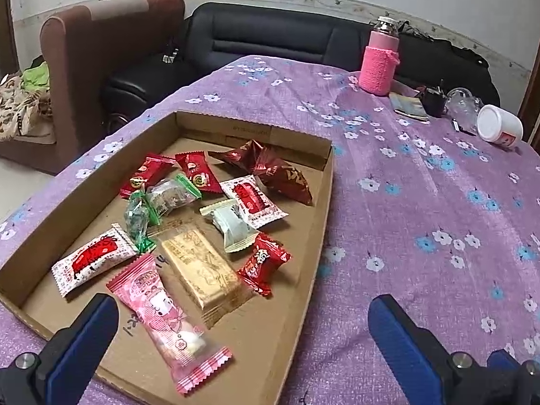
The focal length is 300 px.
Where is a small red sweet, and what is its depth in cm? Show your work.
Location: (264, 264)
Edge pixels: (251, 289), (277, 242)
Size in pixels = √((277 − 251)² + (289 − 242)²) = 54 px
Real size ≈ 4.0 cm
Depth = focal length × real size / size in pixels = 300 × 4.0 / 54 = 22.2 cm
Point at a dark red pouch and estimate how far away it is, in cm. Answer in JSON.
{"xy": [278, 174], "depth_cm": 27.8}
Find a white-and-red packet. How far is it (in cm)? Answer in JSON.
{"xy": [97, 259], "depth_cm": 21.0}
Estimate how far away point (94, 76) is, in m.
1.165
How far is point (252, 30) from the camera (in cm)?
140.2
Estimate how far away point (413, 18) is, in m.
1.251
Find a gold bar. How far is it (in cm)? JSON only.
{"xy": [201, 268], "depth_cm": 21.6}
